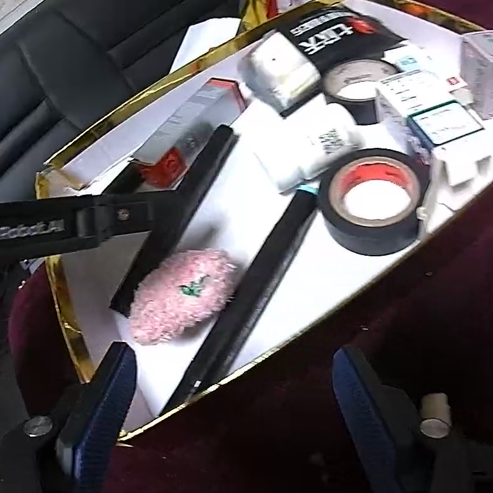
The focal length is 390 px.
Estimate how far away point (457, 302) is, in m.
0.160
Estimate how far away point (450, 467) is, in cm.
6.1
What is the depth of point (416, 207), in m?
0.172
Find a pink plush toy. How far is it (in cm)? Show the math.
Pixel: (191, 287)
Edge pixels: (129, 322), (231, 262)
Span in pixels = √((231 - 129)² + (322 - 262)²) = 118 px
True span ≈ 5.6 cm
Depth = focal length × true span / span in pixels = 390 × 5.6 / 118 = 18.5 cm
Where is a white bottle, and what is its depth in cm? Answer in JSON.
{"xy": [311, 138], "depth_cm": 20.3}
